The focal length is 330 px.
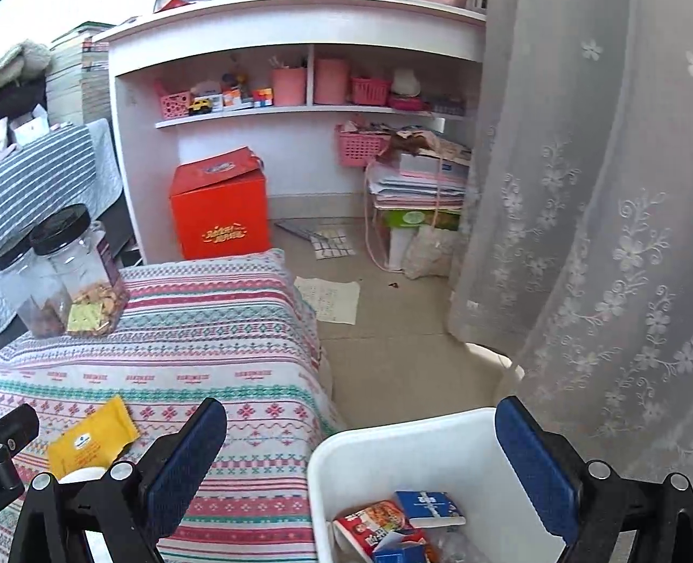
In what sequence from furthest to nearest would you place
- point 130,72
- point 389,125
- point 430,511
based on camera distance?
1. point 389,125
2. point 130,72
3. point 430,511

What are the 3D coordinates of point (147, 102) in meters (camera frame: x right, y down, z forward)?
(-0.576, -0.530, 0.733)

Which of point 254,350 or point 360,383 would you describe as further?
point 360,383

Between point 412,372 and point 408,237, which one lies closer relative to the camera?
point 412,372

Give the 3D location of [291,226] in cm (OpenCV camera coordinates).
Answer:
(-20.1, -20.4, 119.5)

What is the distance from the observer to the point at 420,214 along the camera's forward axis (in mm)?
841

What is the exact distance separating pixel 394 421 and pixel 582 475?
0.564m

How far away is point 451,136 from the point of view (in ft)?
3.388

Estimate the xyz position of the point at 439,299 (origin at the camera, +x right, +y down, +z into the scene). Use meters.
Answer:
(0.249, 0.047, 0.871)

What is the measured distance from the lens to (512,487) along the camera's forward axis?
0.274 metres

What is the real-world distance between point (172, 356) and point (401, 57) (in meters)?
0.995

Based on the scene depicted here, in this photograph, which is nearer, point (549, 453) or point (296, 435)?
point (549, 453)

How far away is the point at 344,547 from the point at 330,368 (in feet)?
1.148

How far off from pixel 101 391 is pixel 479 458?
45.5 cm

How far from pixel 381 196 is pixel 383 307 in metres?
0.280

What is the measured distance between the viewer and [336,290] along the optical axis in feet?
2.941

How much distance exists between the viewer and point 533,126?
0.436 m

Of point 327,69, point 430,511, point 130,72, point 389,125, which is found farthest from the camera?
point 389,125

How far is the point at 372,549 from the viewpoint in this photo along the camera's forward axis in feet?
1.035

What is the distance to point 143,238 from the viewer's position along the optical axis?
0.819 meters

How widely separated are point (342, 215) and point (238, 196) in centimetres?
52.3

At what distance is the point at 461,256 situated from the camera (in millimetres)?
793

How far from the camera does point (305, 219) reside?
124.5 centimetres
